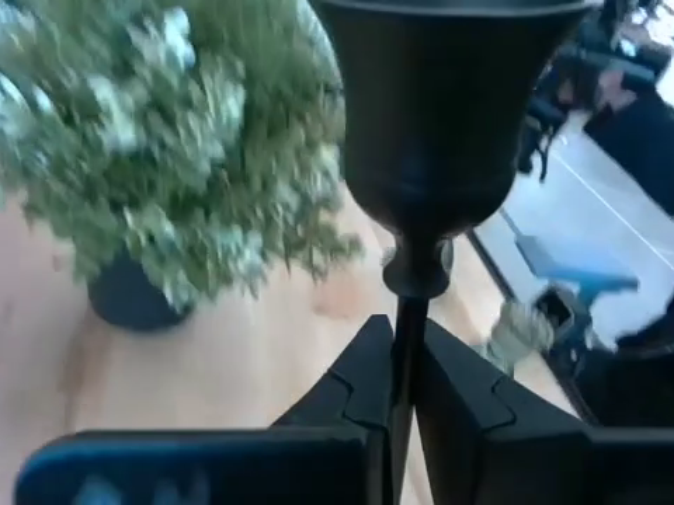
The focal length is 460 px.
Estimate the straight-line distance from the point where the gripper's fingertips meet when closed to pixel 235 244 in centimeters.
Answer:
9.3

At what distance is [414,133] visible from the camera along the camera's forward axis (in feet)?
0.23

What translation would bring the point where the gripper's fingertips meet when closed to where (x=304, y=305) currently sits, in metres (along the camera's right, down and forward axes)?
(-0.042, 0.023, 0.263)

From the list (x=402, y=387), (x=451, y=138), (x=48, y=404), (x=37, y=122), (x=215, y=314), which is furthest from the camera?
(x=215, y=314)

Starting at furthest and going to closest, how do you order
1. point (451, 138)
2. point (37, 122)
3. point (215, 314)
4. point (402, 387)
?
point (215, 314) → point (37, 122) → point (402, 387) → point (451, 138)

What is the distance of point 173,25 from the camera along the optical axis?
15.3 centimetres

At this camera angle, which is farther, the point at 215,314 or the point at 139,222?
the point at 215,314

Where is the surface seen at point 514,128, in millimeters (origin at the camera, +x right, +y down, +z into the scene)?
(28, -20, 71)

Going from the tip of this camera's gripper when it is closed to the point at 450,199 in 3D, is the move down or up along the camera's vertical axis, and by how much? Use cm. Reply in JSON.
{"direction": "up", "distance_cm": 2.8}

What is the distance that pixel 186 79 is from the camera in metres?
0.16

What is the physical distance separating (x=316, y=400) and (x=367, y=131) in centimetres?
4.3

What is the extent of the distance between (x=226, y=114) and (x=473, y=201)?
0.368 feet

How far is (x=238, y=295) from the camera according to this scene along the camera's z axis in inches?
13.89

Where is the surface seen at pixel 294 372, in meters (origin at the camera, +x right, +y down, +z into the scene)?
(-0.029, 0.082, 0.314)

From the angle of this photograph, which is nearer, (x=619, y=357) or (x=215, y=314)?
(x=215, y=314)

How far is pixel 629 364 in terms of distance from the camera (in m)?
0.54

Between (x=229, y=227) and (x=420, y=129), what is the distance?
0.12 m

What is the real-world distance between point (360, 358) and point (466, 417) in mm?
23

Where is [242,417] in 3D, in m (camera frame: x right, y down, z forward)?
(-0.056, 0.098, 0.273)

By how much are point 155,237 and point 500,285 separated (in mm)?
439

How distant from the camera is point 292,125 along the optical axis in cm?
17.8

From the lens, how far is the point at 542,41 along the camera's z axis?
0.06 m

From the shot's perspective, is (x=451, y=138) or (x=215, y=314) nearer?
(x=451, y=138)

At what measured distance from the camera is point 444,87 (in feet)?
0.21

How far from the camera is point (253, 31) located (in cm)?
17.0

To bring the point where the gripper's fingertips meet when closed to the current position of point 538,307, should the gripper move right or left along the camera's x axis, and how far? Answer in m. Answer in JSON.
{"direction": "right", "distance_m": 0.180}
